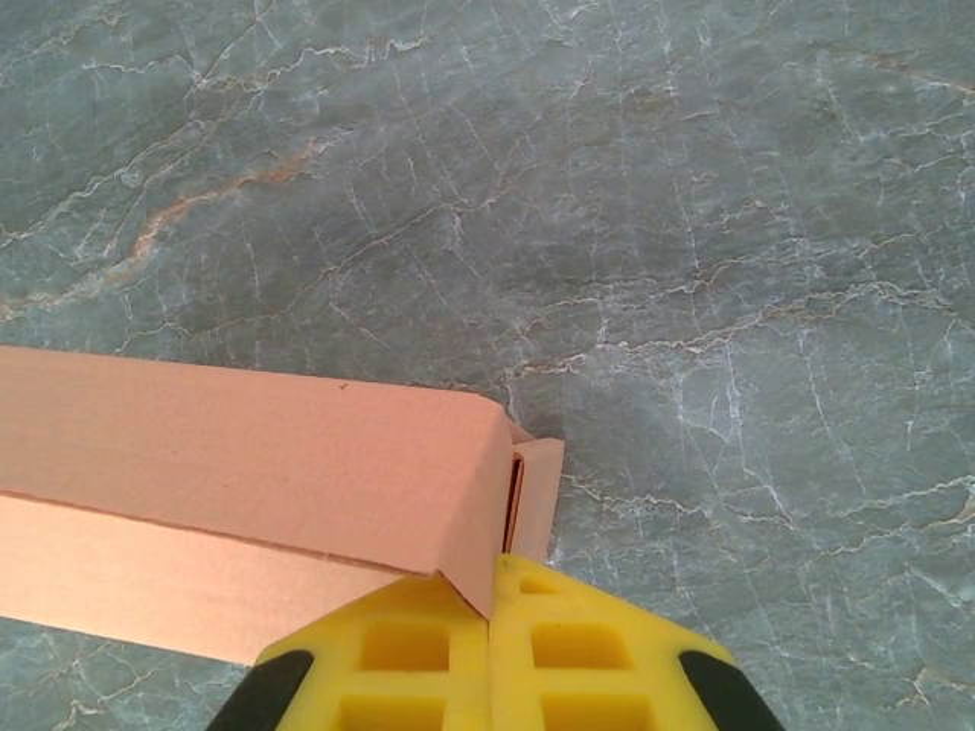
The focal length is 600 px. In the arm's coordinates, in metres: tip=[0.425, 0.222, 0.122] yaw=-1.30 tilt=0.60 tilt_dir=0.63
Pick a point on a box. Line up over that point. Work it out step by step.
Box: at (194, 509)
Spot straight below the gripper: (568, 500)
Error right in the image ≈ -0.031 m
Error up in the image ≈ 0.015 m
Image right, in the arm's axes = (cos(yaw), sin(yaw)) = (cos(-1.30), sin(-1.30)) = (0.267, -0.964)
Image up, in the arm's axes = (-sin(yaw), cos(yaw)) = (0.964, 0.267)
Move = error right × image right + error up × image up = -0.031 × (0.267, -0.964) + 0.015 × (0.964, 0.267) = (0.006, 0.034) m
New position = tip + move = (0.425, 0.222) + (0.006, 0.034) = (0.431, 0.256) m
Length of the move = √(0.006² + 0.034²) = 0.035 m
Lined up before the move (within 0.02 m)? 0.035 ≥ 0.02, so no
